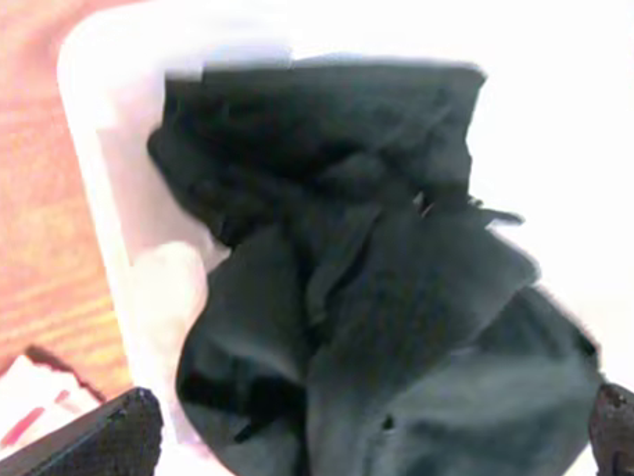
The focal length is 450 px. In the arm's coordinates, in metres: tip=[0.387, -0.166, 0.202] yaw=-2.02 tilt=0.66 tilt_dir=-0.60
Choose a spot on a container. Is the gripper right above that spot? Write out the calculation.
Container: pixel (100, 208)
Spot straight below the gripper: (326, 362)
Offset right in the picture ≈ -0.156 m
Offset up in the picture ≈ 0.100 m
Picture right, in the arm's axes = (cos(yaw), sin(yaw)) = (cos(-2.02), sin(-2.02)) = (-0.434, -0.901)
Picture up, in the arm's axes = (-sin(yaw), cos(yaw)) = (0.901, -0.434)
Move = offset right · picture right + offset up · picture up = -0.156 · (-0.434, -0.901) + 0.100 · (0.901, -0.434) = (0.158, 0.097) m
Goal = tip + move = (0.387, -0.166) + (0.158, 0.097) = (0.545, -0.069) m
Length of the move = √(0.158² + 0.097²) = 0.185 m
Lined up (within 0.02 m)? 0.185 ≥ 0.02, so no
